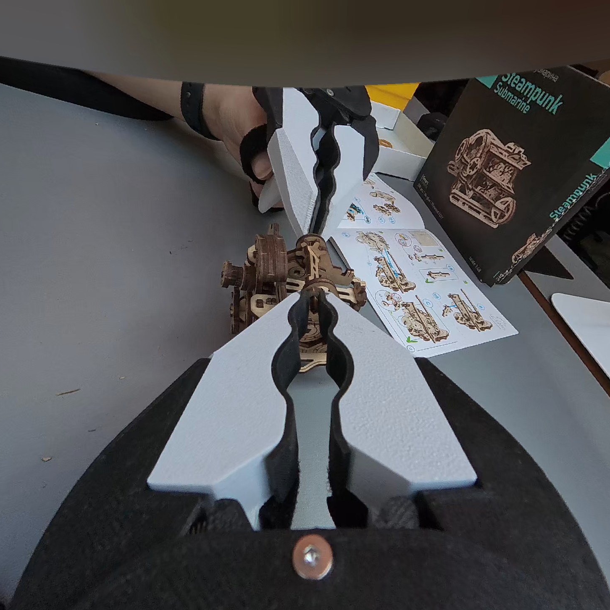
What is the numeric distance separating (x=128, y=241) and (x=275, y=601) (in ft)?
0.786

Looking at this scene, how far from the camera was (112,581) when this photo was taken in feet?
0.154

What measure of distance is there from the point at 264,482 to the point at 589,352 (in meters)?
0.384

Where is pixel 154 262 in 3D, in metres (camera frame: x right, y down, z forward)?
(-0.099, -0.027, 0.231)

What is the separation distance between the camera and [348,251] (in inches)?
11.96

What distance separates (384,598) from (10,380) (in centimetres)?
18.3

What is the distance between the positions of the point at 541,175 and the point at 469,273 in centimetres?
10.6

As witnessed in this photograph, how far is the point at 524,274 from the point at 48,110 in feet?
1.675

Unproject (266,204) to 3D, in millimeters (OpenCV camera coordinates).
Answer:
(-23, -64, 223)

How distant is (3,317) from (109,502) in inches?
6.54

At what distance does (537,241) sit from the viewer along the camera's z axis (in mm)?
303

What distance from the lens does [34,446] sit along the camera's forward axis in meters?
0.143

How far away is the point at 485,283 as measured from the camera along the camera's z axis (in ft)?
1.149

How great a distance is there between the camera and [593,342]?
0.329m

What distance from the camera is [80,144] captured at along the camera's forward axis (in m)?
0.296

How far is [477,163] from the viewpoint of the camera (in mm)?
361

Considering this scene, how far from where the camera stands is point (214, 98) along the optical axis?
27.9cm

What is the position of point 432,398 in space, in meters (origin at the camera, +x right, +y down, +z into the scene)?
(0.031, 0.023, 0.080)
